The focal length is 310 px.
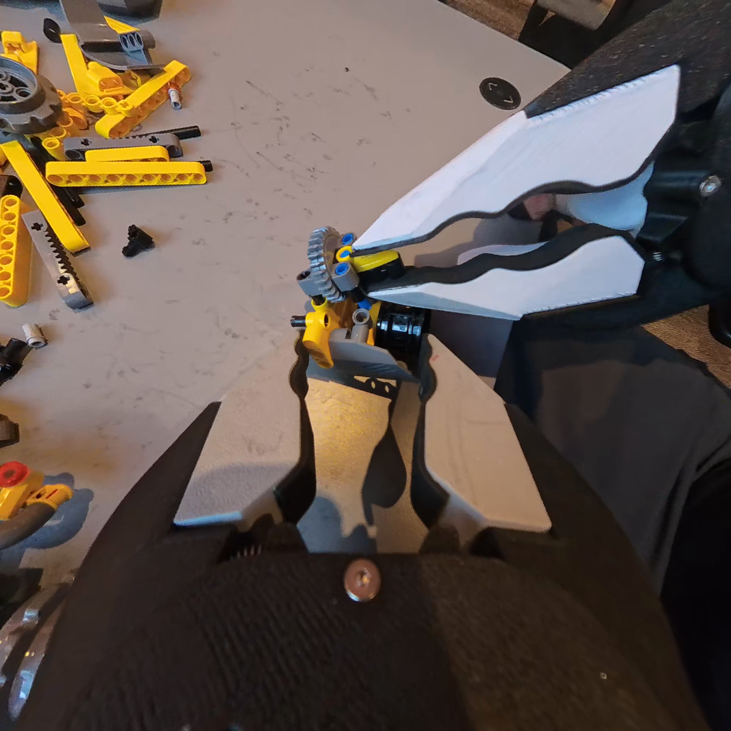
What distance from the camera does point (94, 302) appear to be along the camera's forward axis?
5.76 inches

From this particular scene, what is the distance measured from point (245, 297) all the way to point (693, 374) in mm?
418

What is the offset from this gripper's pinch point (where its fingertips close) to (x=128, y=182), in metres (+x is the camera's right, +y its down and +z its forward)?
(-0.125, -0.082, 0.010)

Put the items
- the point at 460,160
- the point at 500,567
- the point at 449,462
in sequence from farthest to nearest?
the point at 460,160 → the point at 449,462 → the point at 500,567

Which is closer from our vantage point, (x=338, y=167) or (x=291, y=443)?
(x=291, y=443)

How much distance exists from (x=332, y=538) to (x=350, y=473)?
28 mm

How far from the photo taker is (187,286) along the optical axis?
156mm

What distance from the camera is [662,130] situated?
3.57 inches

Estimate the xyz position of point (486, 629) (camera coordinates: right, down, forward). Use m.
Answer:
(0.018, 0.038, 0.045)

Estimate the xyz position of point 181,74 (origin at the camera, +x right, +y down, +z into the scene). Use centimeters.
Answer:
(-11.3, -17.9, 18.8)

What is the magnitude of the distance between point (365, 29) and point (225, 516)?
34.2cm

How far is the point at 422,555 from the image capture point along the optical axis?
0.174ft

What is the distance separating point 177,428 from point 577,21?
0.49 metres

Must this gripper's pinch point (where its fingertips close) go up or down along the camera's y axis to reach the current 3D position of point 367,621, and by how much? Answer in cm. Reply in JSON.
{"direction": "down", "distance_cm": 5.3}

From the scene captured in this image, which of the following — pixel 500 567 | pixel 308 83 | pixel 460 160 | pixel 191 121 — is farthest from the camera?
pixel 308 83

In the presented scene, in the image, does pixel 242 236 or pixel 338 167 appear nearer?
pixel 242 236

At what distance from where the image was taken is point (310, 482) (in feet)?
0.25

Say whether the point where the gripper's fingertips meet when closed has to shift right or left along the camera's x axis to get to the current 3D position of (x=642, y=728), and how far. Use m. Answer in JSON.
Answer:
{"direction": "right", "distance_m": 0.034}

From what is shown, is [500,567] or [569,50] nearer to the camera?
[500,567]

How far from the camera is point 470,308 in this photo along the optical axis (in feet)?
0.40

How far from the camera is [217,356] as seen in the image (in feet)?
0.49

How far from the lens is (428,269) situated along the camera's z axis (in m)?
0.12

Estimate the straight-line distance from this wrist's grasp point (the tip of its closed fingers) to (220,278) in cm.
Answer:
8.2

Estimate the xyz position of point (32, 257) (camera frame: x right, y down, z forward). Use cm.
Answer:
(-16.0, -5.2, 14.7)

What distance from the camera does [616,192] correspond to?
0.11m

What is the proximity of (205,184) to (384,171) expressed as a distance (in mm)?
110

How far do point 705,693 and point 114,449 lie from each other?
357 mm
